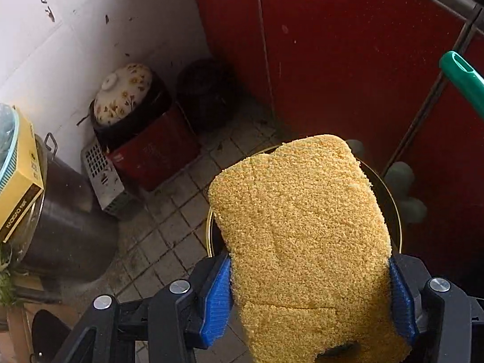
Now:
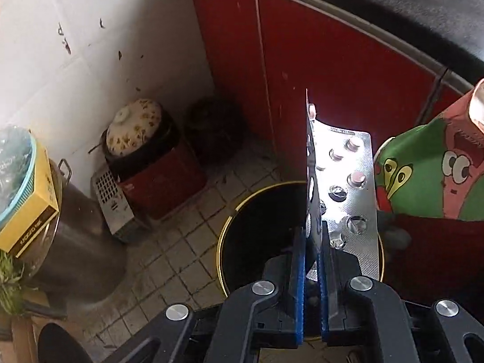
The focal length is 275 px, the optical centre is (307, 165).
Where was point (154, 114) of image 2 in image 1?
[144, 78]
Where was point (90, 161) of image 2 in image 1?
[80, 133]
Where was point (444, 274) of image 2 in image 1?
[458, 250]
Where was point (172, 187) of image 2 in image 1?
[164, 156]
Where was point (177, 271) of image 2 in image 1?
[171, 245]
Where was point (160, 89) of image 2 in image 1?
[151, 54]
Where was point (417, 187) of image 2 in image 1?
moved
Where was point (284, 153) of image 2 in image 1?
[283, 117]
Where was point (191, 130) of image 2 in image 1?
[184, 95]
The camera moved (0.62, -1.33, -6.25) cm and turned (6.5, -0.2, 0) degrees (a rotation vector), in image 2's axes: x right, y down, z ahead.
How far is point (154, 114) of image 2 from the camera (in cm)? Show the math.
Match in image 1: (144, 78)
Lens distortion: too large to triangulate
Depth ≈ 74.5 cm
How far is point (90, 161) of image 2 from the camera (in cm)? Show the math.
Match in image 1: (80, 133)
Lens distortion: too large to triangulate
Depth ≈ 79.8 cm
